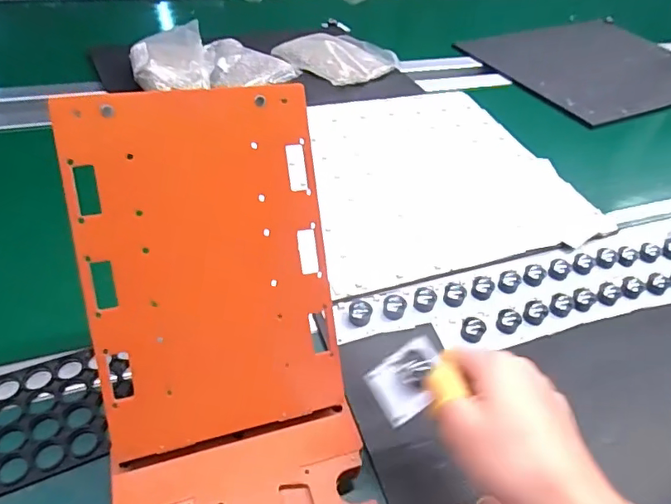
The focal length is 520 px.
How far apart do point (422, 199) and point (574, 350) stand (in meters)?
0.260

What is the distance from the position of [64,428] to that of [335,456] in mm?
208

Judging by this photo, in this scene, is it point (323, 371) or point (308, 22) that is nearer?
point (323, 371)

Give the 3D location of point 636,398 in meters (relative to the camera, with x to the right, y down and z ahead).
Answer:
(0.269, 0.131, 0.462)

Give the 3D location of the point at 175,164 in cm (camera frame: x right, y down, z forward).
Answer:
(-10.5, -5.7, 33.8)

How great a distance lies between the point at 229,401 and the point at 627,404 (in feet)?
1.139

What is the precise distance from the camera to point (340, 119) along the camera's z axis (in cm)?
76.4

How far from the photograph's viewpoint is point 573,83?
98.0 cm

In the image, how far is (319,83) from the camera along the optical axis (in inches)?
33.05

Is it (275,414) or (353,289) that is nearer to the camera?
(275,414)

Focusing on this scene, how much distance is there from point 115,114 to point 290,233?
13.5cm

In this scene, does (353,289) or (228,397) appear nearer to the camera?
(228,397)

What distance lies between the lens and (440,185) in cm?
69.1

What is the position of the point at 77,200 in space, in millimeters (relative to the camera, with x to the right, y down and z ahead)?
(-161, -32, 322)

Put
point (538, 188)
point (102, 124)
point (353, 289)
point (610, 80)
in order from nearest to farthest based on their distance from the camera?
1. point (102, 124)
2. point (353, 289)
3. point (538, 188)
4. point (610, 80)

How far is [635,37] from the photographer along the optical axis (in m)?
1.190

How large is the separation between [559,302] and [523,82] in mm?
561

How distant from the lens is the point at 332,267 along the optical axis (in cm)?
53.4

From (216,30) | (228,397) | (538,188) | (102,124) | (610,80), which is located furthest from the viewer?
(216,30)

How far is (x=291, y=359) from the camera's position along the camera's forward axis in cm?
37.1

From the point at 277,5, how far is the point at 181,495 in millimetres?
1214

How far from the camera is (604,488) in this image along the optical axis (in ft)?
0.894

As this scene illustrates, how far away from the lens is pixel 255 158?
356 millimetres
